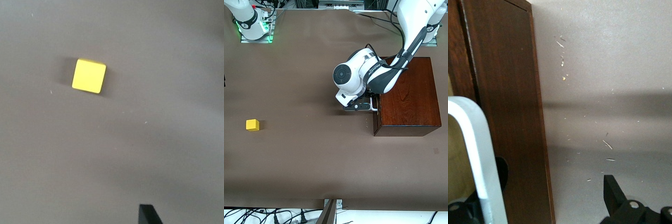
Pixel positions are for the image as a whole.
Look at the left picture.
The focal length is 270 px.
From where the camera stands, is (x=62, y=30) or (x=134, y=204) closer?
(x=62, y=30)

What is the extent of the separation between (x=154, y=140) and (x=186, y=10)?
0.248 metres

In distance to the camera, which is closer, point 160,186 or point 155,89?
point 155,89

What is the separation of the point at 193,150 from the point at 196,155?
0.043ft

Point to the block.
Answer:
(89, 76)

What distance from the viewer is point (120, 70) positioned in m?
0.516

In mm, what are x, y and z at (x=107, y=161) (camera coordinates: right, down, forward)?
(-10, 101, 558)

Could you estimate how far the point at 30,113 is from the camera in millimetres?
522

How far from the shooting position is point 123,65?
0.514 meters

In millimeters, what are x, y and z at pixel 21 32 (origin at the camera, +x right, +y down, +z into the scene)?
(-166, -146, 484)

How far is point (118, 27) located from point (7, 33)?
20.3cm

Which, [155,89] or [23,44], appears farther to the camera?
[155,89]

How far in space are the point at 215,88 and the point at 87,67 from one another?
0.818 feet

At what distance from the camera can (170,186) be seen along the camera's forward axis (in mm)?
582

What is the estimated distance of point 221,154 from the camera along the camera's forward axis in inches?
22.51

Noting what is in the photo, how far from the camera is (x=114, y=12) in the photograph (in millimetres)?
489

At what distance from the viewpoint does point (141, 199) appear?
585 millimetres

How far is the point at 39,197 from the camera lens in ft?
1.862
